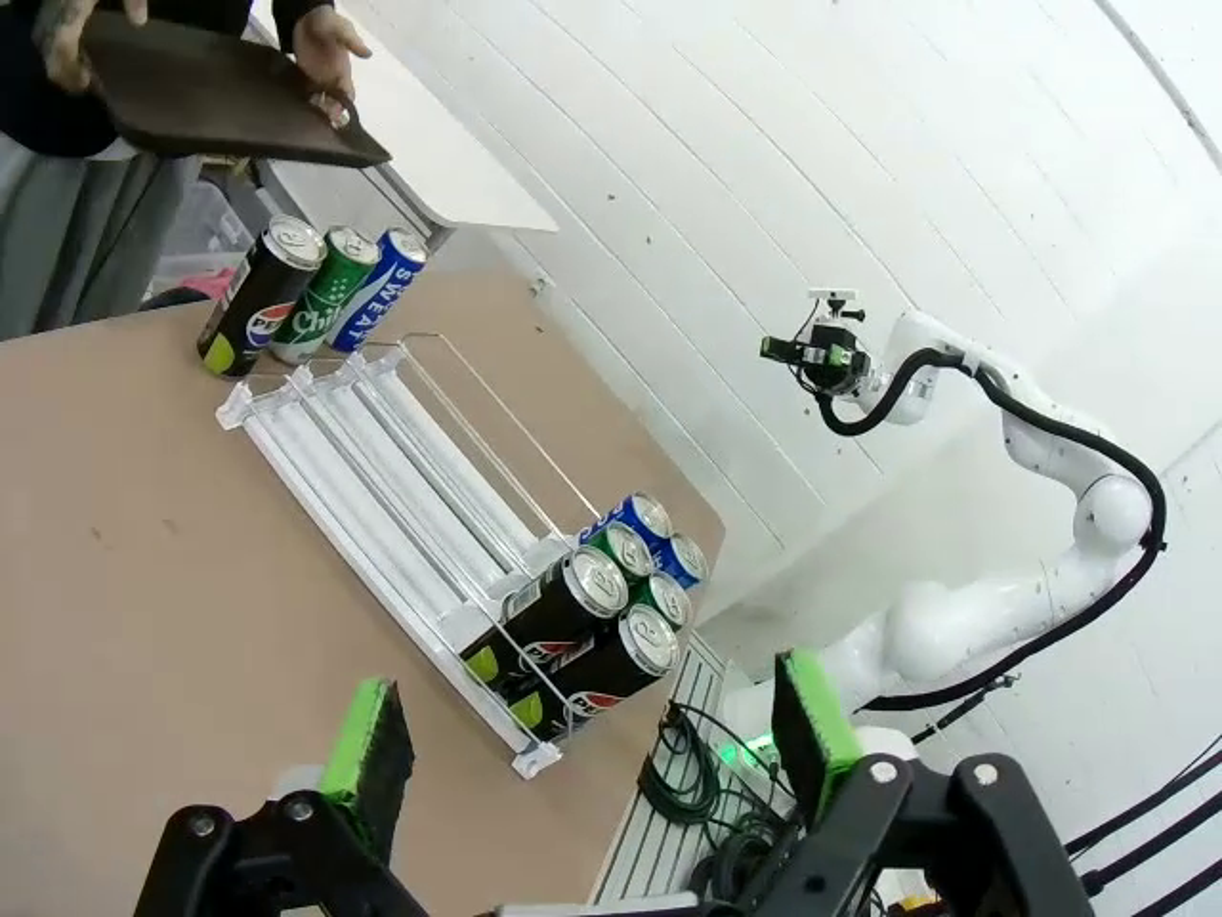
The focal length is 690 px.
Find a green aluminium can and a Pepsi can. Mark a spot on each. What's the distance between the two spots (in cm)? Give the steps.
Green aluminium can: at (350, 262), depth ≈ 53.0 cm
Pepsi can: at (680, 558), depth ≈ 60.8 cm
Difference in the image plane ≈ 37.5 cm
Depth difference = 60.8 - 53.0 = 7.8 cm
Straight-line distance = sqrt(difference in the image plane^2 + depth difference^2) = sqrt(37.5^2 + 7.8^2) = 38.3 cm
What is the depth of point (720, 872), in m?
0.754
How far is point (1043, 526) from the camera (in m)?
1.792
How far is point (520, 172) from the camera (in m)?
2.025
